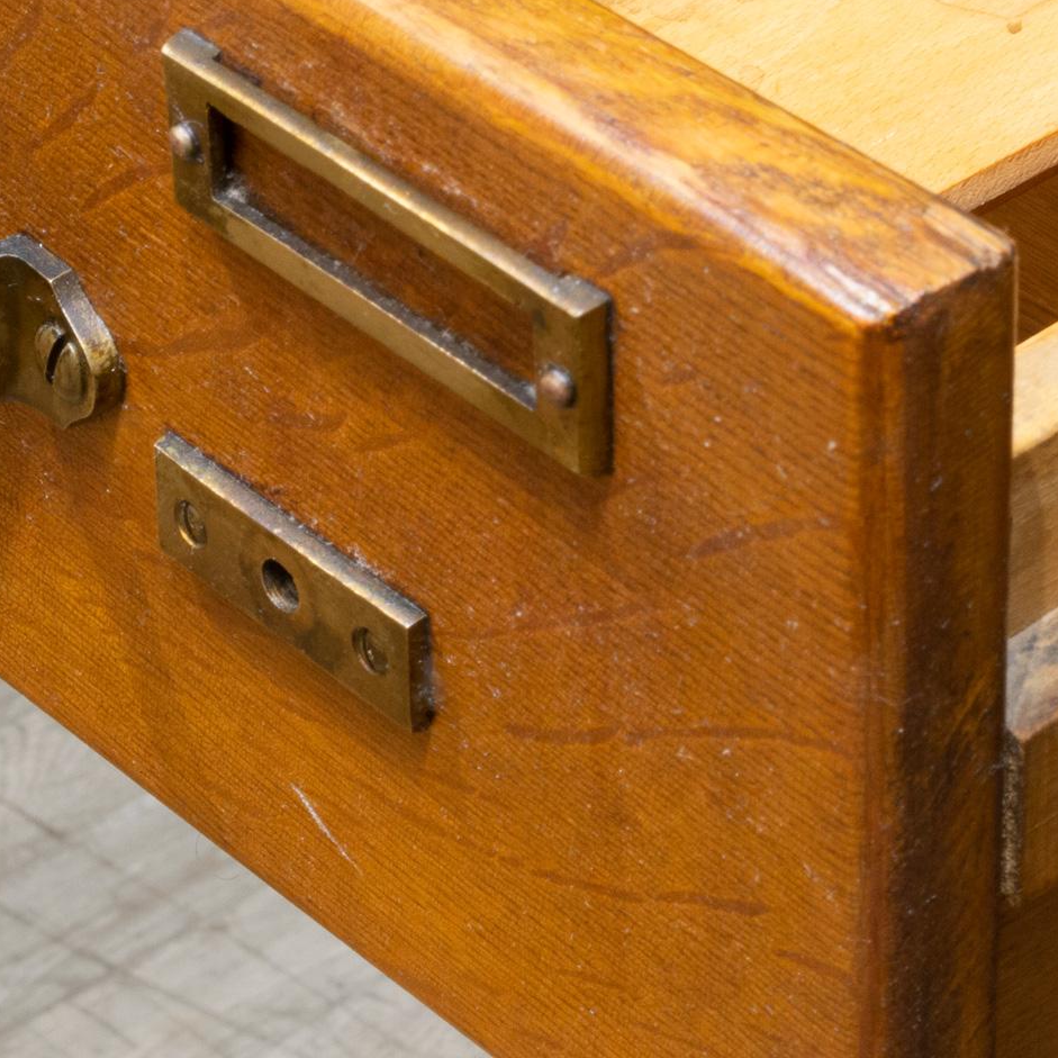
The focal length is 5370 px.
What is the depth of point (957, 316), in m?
0.662
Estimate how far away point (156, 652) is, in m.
0.792
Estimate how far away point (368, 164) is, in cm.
70.7
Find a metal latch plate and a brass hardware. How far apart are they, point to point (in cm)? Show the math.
Metal latch plate: at (295, 582), depth: about 75.0 cm
Brass hardware: at (426, 223), depth: about 69.9 cm
Gap across the image: about 5.7 cm
Depth gap = 75.0 - 69.9 = 5.1 cm
Total distance = sqrt(gap across the image^2 + depth gap^2) = sqrt(5.7^2 + 5.1^2) = 7.6 cm
